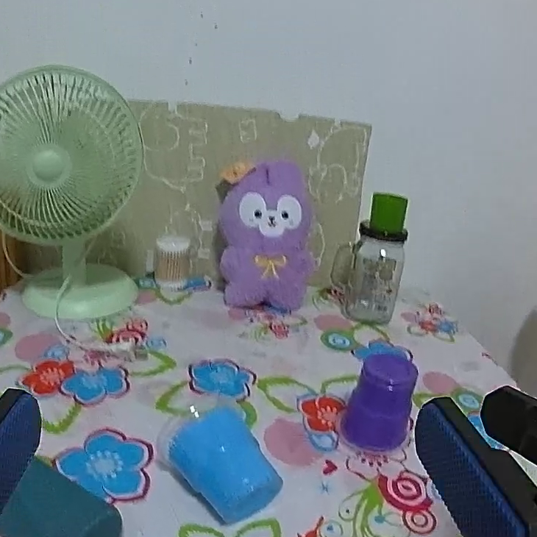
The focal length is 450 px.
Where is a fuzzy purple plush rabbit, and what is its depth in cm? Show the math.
Position in the image: (267, 262)
Opposite edges: (264, 161), (268, 304)
Size in pixels = sqrt((268 - 264)**2 + (304 - 161)**2) = 143 px
Physical size ~ 21.7 cm
Distance = focal length * physical size / size in pixels = 450 * 21.7 / 143 = 68.3 cm
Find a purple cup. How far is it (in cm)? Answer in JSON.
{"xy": [377, 412], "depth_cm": 37.1}
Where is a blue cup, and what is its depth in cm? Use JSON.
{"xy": [210, 449], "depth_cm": 30.7}
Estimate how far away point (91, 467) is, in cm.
34.3
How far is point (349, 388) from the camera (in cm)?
48.6
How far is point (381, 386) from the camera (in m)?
0.367
